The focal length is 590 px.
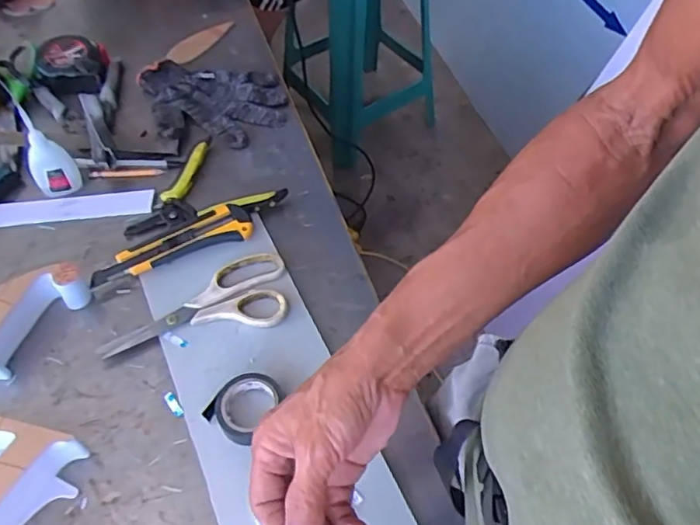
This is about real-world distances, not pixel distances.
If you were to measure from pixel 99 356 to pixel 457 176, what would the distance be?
1336 mm

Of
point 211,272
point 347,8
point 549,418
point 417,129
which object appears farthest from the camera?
point 417,129

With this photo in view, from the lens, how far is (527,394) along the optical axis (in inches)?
11.89

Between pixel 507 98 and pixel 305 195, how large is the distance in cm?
134.9

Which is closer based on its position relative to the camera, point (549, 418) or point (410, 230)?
point (549, 418)

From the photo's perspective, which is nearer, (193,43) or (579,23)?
(193,43)

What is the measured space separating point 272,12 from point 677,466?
1249 millimetres

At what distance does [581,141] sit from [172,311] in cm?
40.9

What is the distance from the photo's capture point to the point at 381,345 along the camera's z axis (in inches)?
14.54

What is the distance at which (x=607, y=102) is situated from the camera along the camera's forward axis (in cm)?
37.9

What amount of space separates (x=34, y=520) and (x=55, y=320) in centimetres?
18.8

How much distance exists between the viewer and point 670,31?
31.4cm

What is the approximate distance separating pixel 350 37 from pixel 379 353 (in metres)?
1.31

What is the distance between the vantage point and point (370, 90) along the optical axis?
78.59 inches

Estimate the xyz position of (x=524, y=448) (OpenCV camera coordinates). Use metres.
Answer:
(0.086, 0.092, 0.292)

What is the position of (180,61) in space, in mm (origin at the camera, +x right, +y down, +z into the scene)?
(-231, -274, 809)

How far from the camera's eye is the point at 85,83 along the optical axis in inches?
29.54

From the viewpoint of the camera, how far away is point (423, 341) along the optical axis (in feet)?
1.25

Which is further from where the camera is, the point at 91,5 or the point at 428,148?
the point at 428,148

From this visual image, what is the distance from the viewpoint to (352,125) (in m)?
1.68

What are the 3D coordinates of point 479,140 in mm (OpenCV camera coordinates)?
(396, -371, 1810)

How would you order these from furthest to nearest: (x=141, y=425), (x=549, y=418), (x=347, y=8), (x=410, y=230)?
(x=410, y=230) → (x=347, y=8) → (x=141, y=425) → (x=549, y=418)

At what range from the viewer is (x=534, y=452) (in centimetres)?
28.4
